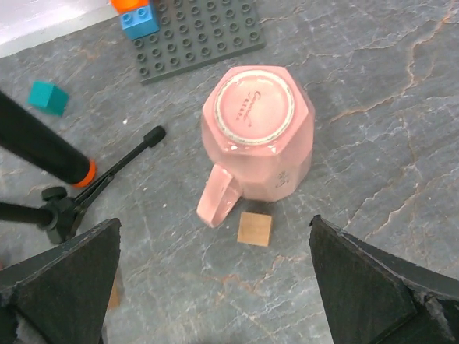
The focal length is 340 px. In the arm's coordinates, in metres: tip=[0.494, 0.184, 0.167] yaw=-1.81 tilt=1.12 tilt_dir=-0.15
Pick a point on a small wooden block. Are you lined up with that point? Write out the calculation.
Small wooden block: at (255, 227)
Going straight down, the gripper lands at: (246, 242)
Gap right in the image ≈ 0.007 m
Gap up in the image ≈ 0.012 m
Image right, in the arm's axes = (cos(yaw), sin(yaw)) = (cos(-1.81), sin(-1.81)) = (-0.237, -0.972)
Image up, in the arm's axes = (-sin(yaw), cos(yaw)) = (0.972, -0.237)
Move = gap right × image right + gap up × image up = 0.007 × (-0.237, -0.972) + 0.012 × (0.972, -0.237) = (0.010, -0.010) m
New position = tip + move = (0.494, 0.184) + (0.010, -0.010) = (0.504, 0.174) m
Distance to move = √(0.010² + (-0.010)²) = 0.014 m
Lined up (within 0.02 m)? 0.014 < 0.02, so yes
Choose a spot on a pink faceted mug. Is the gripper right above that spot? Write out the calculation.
Pink faceted mug: at (257, 116)
Going straight down, the gripper lands at: (246, 242)
Gap right in the image ≈ 0.018 m
Gap up in the image ≈ 0.067 m
Image right, in the arm's axes = (cos(yaw), sin(yaw)) = (cos(-1.81), sin(-1.81)) = (-0.237, -0.972)
Image up, in the arm's axes = (-sin(yaw), cos(yaw)) = (0.972, -0.237)
Move = gap right × image right + gap up × image up = 0.018 × (-0.237, -0.972) + 0.067 × (0.972, -0.237) = (0.061, -0.033) m
New position = tip + move = (0.494, 0.184) + (0.061, -0.033) = (0.555, 0.151) m
Distance to move = √(0.061² + (-0.033)²) = 0.069 m
Lined up (within 0.02 m)? 0.069 ≥ 0.02, so no
